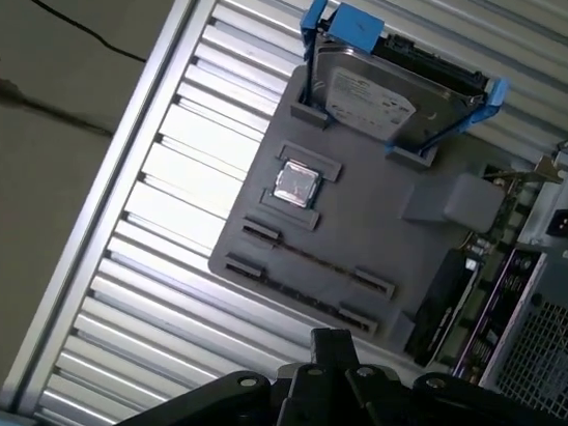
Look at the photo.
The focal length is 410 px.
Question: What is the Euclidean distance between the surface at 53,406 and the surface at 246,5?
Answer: Approx. 41.6 cm

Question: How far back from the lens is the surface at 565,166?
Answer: Approx. 35.7 cm

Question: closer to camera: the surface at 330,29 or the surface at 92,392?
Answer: The surface at 330,29

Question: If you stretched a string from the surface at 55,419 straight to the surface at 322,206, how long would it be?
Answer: Approx. 32.0 cm

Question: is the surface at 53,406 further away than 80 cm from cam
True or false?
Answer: False

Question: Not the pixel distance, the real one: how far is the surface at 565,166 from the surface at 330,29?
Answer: Approx. 27.5 cm

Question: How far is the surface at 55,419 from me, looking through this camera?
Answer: Approx. 38.9 cm

